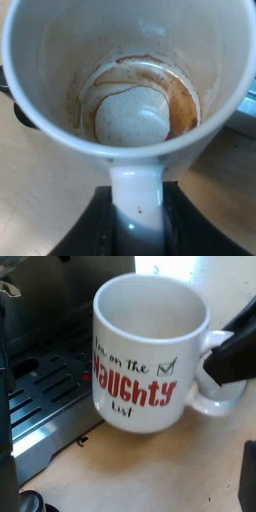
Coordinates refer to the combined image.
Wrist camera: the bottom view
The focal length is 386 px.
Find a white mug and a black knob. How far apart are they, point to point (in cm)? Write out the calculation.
White mug: at (147, 353), depth ≈ 24.6 cm
Black knob: at (32, 509), depth ≈ 30.6 cm
Difference across the image ≈ 14.6 cm
Depth difference = 30.6 - 24.6 = 6.0 cm
Total distance = √(difference across the image² + depth difference²) = √(14.6² + 6.0²) = 15.8 cm
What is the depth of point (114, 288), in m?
0.286
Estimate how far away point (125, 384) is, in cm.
27.5
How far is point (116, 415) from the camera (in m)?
0.304
